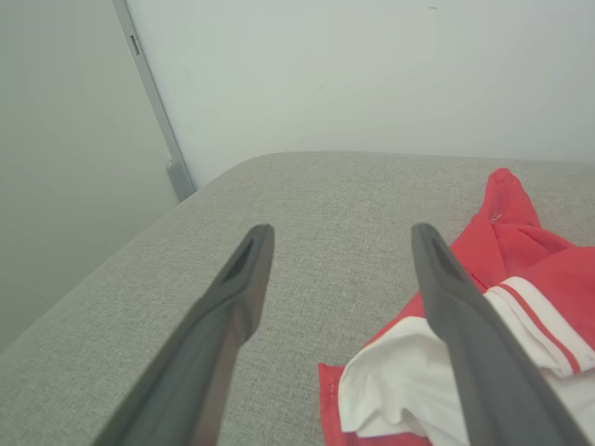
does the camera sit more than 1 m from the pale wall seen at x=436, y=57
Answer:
no
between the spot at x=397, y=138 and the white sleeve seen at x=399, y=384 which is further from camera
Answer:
spot at x=397, y=138
